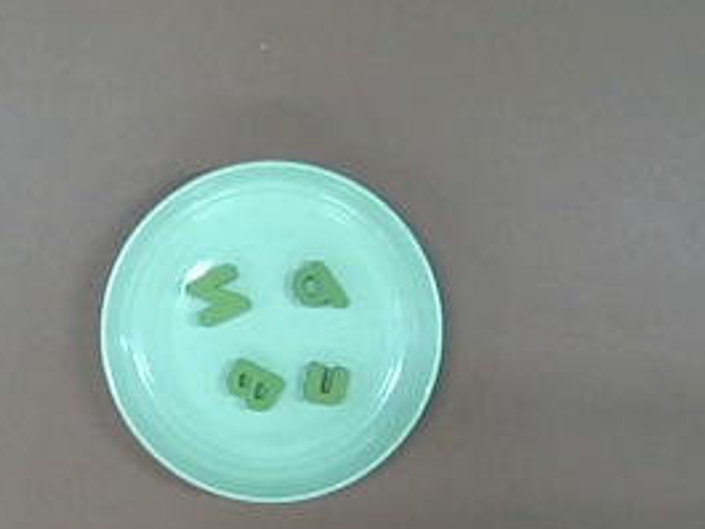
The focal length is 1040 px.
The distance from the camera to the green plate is 24.4 inches.
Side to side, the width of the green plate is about 7.8 inches.
